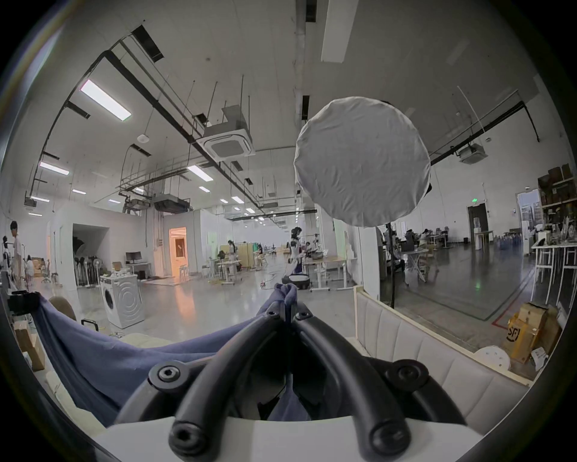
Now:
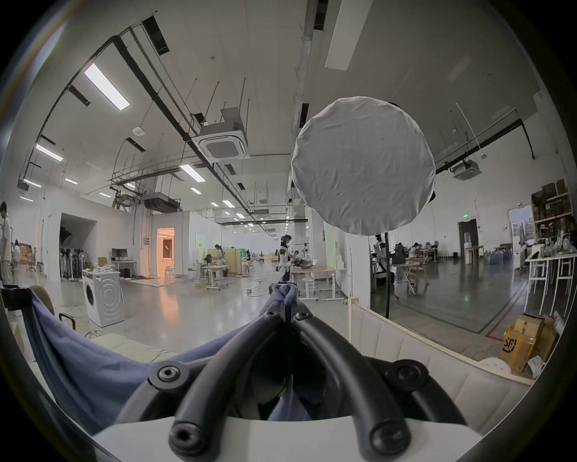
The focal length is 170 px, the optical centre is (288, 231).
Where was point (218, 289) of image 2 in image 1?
[233, 284]
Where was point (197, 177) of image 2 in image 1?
[205, 177]
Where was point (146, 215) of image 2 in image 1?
[157, 217]
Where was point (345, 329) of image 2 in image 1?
[353, 318]
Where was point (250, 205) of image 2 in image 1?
[259, 199]
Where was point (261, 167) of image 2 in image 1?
[267, 161]
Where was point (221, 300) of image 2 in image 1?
[236, 295]
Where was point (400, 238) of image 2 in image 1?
[410, 225]
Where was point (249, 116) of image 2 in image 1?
[251, 112]
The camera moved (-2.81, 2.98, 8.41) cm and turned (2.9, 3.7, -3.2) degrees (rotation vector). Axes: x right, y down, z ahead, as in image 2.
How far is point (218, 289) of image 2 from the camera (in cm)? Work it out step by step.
Match in image 1: (233, 284)
Lens distortion: too large to triangulate
Depth ≈ 494.4 cm
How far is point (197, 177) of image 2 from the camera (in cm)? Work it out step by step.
Match in image 1: (205, 177)
Lens distortion: too large to triangulate
Depth ≈ 441.6 cm
